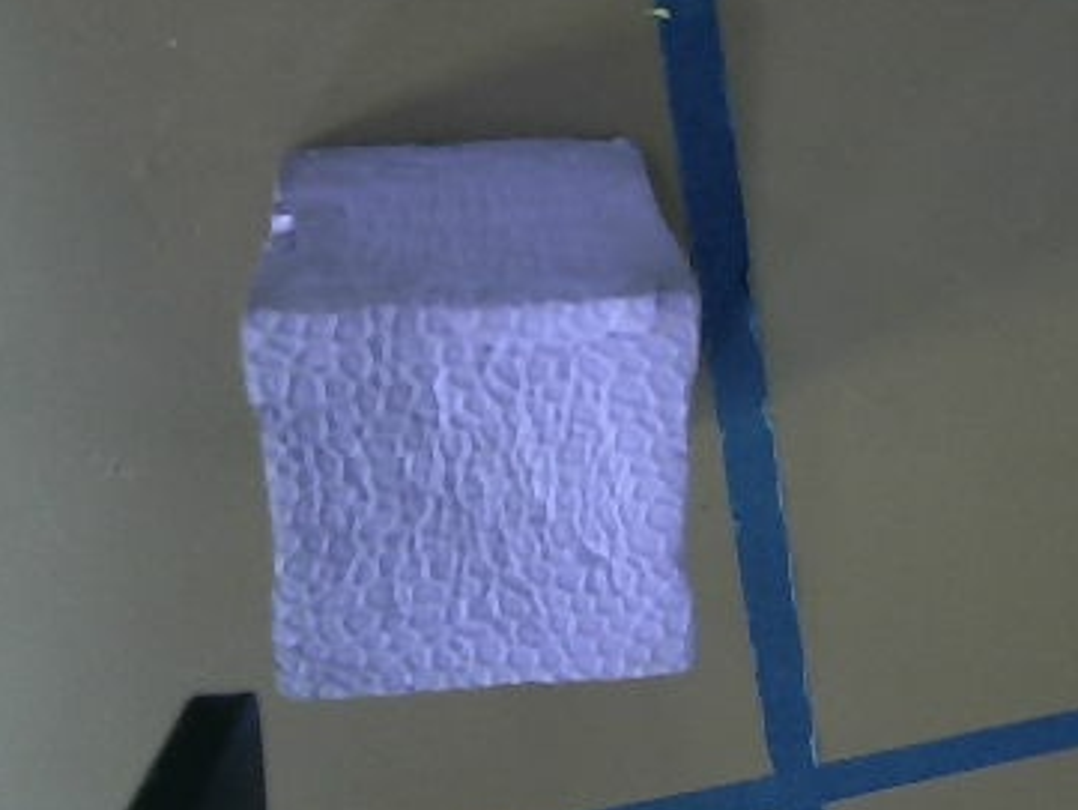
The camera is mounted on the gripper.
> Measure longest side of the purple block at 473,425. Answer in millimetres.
83
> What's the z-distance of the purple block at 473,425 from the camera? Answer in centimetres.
17.7
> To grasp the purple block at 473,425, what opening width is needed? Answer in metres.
0.055
